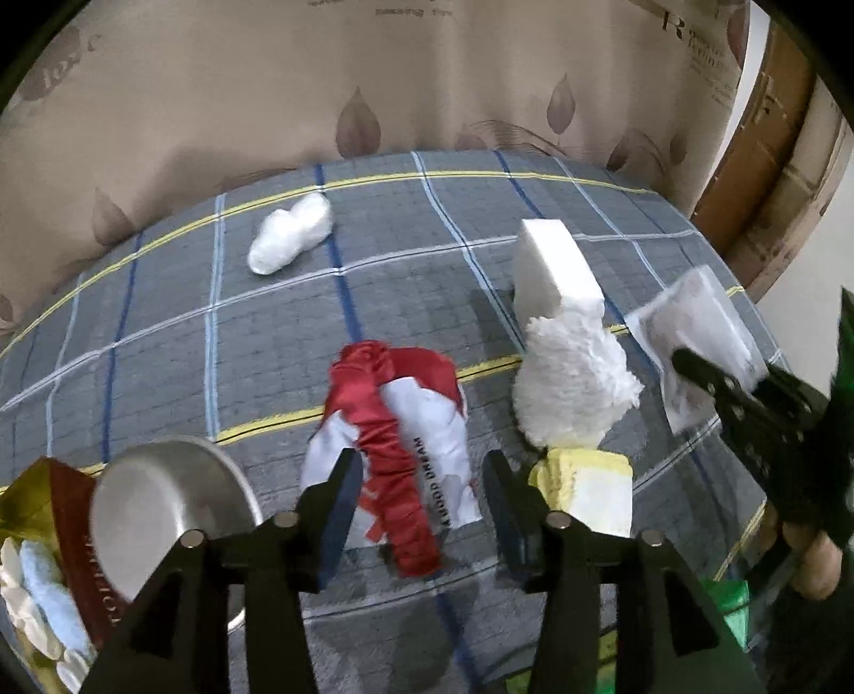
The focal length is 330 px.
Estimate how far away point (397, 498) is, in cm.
13.8
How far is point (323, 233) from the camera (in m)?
0.24
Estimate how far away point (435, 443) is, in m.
0.15
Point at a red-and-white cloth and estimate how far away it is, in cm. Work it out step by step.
Location: (406, 443)
Edge pixels: (316, 432), (472, 479)
Size in the image = sqrt((472 - 316)^2 + (479 - 432)^2) = 163 px
Physical size ≈ 7.9 cm
Depth = focal length * physical size / size in the image = 330 * 7.9 / 163 = 16.0 cm
